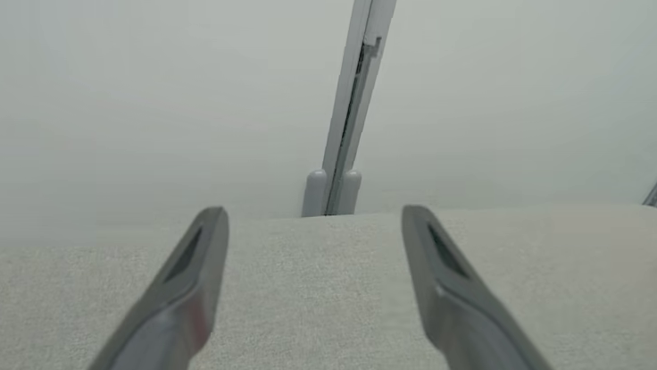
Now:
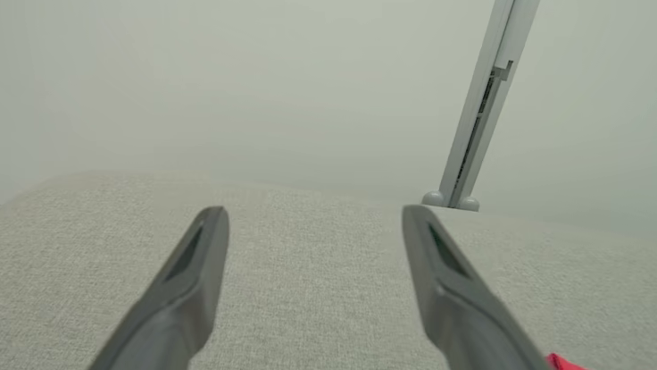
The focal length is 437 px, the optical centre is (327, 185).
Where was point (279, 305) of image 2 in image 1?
out of view
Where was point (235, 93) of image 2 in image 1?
[79, 100]
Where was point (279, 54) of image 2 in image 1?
[125, 52]
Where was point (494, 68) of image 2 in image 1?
[364, 44]
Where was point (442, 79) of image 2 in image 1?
[312, 61]
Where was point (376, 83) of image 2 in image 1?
[243, 72]
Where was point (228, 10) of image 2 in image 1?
[49, 5]
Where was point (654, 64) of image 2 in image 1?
[509, 28]
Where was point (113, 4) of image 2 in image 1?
out of view
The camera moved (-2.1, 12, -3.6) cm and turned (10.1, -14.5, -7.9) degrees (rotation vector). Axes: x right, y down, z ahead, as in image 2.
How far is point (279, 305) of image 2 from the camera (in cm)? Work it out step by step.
In image 1: out of view, so can't triangulate
Depth ≈ 30.1 cm
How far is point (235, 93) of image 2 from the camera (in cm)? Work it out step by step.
In image 1: (79, 100)
Lens distortion: small
With the camera's turn undone = (79, 100) rotated by (-10.1, 14.5, 7.9) degrees = (220, 160)
Parallax in y = 160 - 93 = 67 px
Pixels from centre = 160 - 185 = -25 px
Depth = (focal length × move down - pixels from centre × move ahead) / parallax = (437 × 12 - (-25) × (-3.6)) / 67 = (5244 - 90) / 67 = 5154 / 67 = 76.9 cm
